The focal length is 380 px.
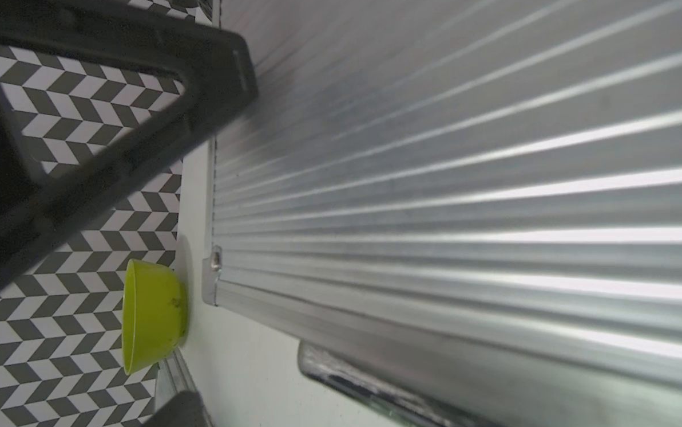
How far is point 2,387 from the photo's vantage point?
19.31 inches

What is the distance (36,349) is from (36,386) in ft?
0.153

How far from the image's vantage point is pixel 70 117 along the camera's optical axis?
476 millimetres

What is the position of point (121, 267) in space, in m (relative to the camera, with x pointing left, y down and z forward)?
(0.296, 0.066, 0.532)

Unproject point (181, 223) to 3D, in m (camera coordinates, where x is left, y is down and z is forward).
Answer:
(0.201, 0.011, 0.494)

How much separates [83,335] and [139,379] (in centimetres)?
10.1

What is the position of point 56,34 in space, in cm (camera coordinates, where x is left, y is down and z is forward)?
(5.3, -3.1, 7.1)

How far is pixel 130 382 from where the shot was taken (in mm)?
575

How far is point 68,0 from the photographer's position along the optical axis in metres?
0.068

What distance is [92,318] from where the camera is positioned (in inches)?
20.76

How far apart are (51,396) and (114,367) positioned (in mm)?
72

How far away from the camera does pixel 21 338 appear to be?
1.605 feet

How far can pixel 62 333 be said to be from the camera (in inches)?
20.17

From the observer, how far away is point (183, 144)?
9.1 centimetres

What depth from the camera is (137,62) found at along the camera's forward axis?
0.087 metres
